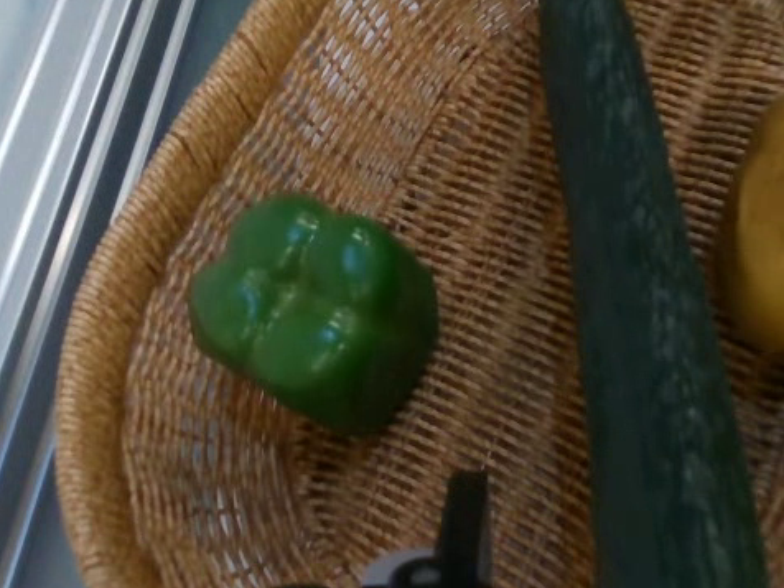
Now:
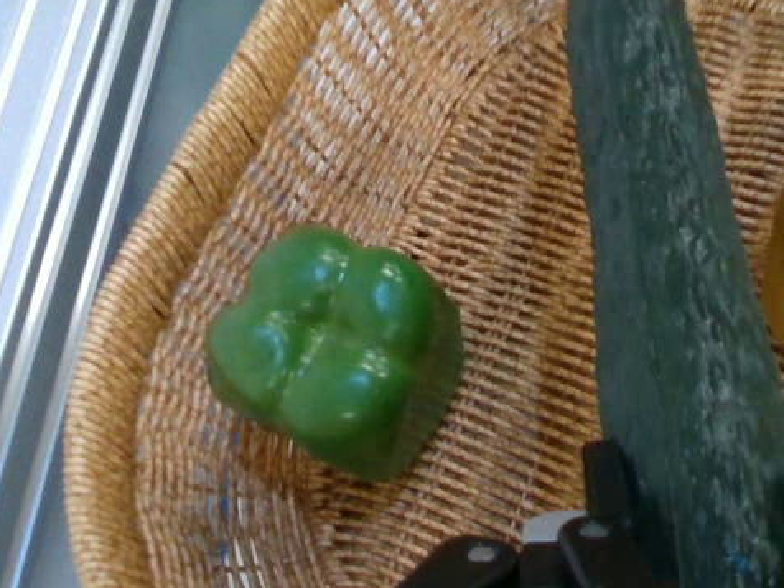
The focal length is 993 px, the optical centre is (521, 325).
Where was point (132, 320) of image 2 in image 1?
[126, 275]
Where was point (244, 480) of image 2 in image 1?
[230, 430]
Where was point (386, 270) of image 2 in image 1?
[355, 235]
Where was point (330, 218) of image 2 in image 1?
[323, 189]
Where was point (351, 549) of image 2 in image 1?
[325, 498]
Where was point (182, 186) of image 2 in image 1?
[178, 154]
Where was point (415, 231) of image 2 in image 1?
[403, 204]
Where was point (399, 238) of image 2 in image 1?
[387, 209]
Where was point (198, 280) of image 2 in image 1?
[192, 242]
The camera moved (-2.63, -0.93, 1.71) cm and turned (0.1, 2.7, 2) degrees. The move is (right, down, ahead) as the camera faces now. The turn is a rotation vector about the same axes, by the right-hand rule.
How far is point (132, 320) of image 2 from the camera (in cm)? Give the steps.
Match in image 1: (126, 275)
Lens distortion: small
Corrected for the turn = (126, 275) rotated by (-0.1, -2.7, -2) degrees = (69, 291)
Parallax in x = 69 − 132 = -63 px
Pixels from centre = 69 − 521 = -452 px
Depth = (focal length × move right − pixels from centre × move ahead) ÷ parallax = (993 × (-2.63) − (-452) × 1.71) ÷ (-63) = (-2611.59 − (-772.92)) ÷ (-63) = -1838.67 ÷ (-63) = 29.2 cm
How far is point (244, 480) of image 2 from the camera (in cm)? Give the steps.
Match in image 1: (230, 430)
Lens distortion: small
Corrected for the turn = (230, 430) rotated by (-0.1, -2.7, -2) degrees = (182, 444)
Parallax in x = 182 − 244 = -62 px
Pixels from centre = 182 − 521 = -339 px
Depth = (focal length × move right − pixels from centre × move ahead) ÷ parallax = (993 × (-2.63) − (-339) × 1.71) ÷ (-62) = (-2611.59 − (-579.69)) ÷ (-62) = -2031.9 ÷ (-62) = 32.8 cm
